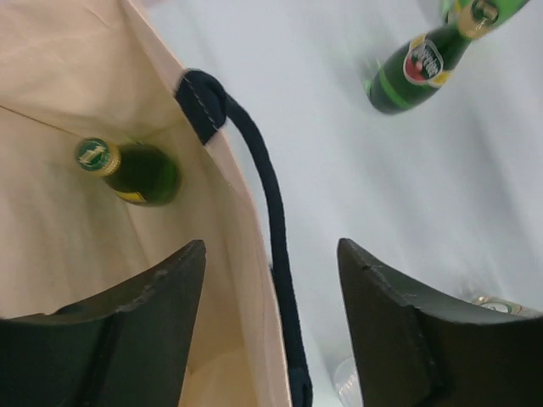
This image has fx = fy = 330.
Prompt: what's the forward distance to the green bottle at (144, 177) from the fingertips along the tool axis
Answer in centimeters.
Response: 14.6 centimeters

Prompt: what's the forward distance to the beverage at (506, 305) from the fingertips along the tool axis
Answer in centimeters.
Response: 7.4 centimeters

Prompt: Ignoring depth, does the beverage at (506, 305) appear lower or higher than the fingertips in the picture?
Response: lower

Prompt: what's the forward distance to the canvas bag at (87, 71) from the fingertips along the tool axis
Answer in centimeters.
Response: 13.5 centimeters

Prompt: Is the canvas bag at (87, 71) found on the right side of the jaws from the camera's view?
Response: no

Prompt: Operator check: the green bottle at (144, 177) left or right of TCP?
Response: left

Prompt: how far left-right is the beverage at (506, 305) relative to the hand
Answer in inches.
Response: 10.9 inches to the right

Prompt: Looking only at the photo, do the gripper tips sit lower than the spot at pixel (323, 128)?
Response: yes

